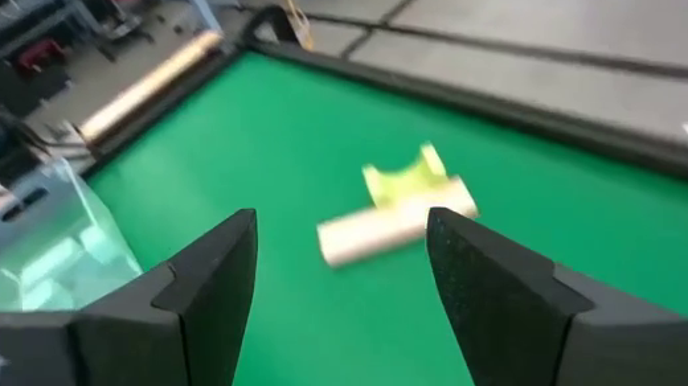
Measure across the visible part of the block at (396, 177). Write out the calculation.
True size ≈ 6.1 cm
Edge pixels: (368, 189), (441, 161)
Size in the image = √((441 - 368)² + (189 - 161)²) = 78 px
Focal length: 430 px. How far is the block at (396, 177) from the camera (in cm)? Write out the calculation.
Depth = focal length × true size / size in the image = 430 × 6.1 / 78 = 33.6 cm
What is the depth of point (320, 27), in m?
2.583
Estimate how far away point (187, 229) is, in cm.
43.7
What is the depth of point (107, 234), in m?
0.376
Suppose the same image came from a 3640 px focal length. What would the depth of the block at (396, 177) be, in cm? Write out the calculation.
Depth = focal length × true size / size in the image = 3640 × 6.1 / 78 = 284.7 cm
